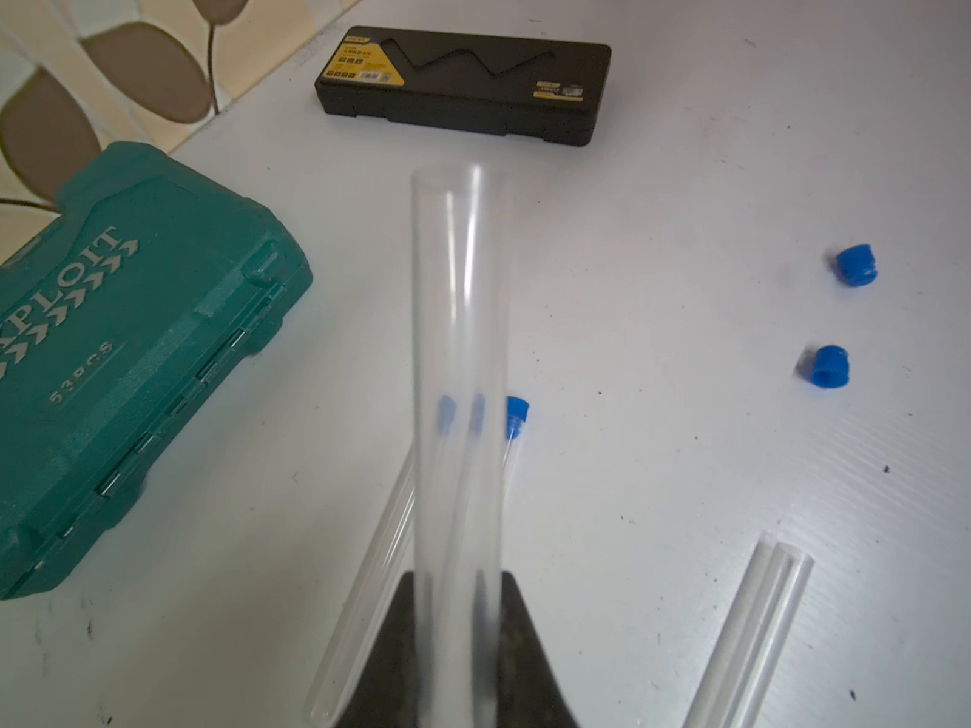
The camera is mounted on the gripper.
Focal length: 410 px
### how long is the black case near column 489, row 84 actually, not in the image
237mm

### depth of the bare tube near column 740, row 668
182mm

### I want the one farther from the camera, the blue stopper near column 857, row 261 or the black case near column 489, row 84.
the black case

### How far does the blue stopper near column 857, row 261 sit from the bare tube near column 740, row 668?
228mm

